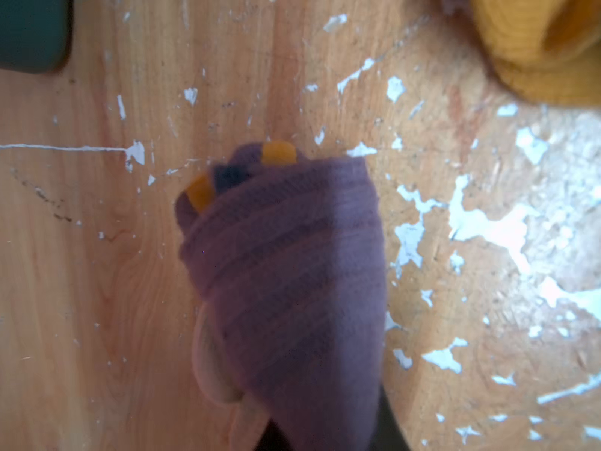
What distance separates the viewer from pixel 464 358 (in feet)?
0.295

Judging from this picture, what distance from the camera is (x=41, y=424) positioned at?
257 millimetres

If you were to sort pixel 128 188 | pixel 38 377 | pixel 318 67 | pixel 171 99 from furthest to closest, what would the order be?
1. pixel 38 377
2. pixel 128 188
3. pixel 171 99
4. pixel 318 67

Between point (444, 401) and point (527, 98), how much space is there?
0.105 metres

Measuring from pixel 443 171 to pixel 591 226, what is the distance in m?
0.044

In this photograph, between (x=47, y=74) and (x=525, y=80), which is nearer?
(x=525, y=80)

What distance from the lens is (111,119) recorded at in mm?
136

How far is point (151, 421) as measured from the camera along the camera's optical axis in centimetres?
18.7

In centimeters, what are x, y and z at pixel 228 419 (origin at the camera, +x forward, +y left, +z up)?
(15.3, 4.0, -10.4)

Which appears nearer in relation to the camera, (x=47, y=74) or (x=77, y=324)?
(x=47, y=74)

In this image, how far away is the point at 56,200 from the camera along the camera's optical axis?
0.170 metres

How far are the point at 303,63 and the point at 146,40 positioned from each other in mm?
75

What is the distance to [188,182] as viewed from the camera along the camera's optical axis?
4.91 inches

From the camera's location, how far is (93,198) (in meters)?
0.156

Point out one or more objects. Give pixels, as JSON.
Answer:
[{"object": "purple sock", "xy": [285, 273]}]

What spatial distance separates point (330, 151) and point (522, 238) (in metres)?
0.069

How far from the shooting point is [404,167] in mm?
84

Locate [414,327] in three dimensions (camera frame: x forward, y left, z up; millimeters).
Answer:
(95, -45, -37)
